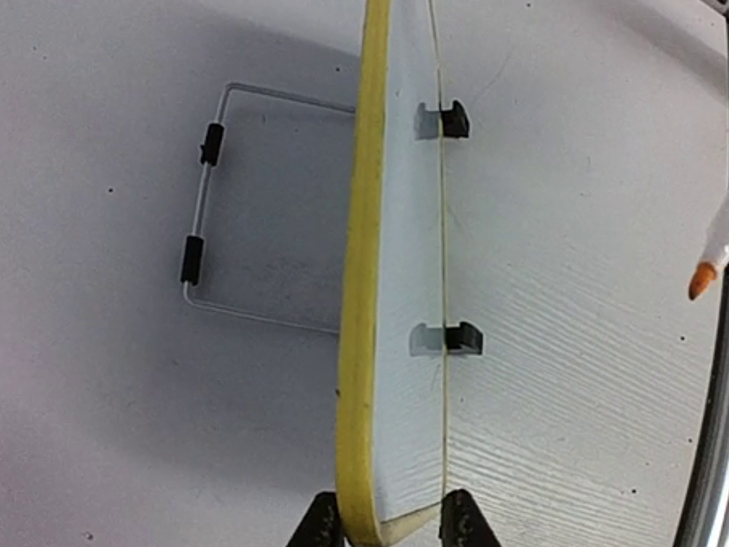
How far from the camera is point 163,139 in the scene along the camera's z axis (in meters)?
0.337

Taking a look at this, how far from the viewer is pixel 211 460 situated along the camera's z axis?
10.84 inches

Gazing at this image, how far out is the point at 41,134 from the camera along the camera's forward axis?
322 mm

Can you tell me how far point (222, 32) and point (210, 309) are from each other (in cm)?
21.5

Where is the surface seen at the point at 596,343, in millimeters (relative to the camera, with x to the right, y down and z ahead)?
(153, 48, 341)

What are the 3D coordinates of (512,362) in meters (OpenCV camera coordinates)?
(0.090, 0.056, 0.325)

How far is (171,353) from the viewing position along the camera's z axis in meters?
0.292

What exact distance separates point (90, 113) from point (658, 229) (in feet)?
1.414

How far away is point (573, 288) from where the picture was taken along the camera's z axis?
13.87 inches

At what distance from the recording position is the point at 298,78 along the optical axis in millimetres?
374

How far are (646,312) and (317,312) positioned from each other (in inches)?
9.13

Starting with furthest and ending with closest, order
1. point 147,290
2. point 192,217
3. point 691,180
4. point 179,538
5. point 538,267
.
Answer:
point 691,180, point 538,267, point 192,217, point 147,290, point 179,538

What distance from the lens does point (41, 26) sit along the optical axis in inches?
13.91

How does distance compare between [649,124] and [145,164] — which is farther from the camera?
[649,124]

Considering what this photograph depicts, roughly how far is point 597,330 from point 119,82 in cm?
37.4

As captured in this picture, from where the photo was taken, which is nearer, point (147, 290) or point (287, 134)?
point (147, 290)

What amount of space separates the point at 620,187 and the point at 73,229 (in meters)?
0.393

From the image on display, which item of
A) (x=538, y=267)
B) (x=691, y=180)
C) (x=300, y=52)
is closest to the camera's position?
(x=538, y=267)

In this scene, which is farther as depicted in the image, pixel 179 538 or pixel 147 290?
pixel 147 290

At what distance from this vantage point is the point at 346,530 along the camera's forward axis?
0.086 meters

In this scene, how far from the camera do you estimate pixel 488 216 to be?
1.182ft

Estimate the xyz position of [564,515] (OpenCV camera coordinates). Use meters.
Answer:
(0.118, 0.149, 0.295)

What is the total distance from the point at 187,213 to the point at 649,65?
0.446m
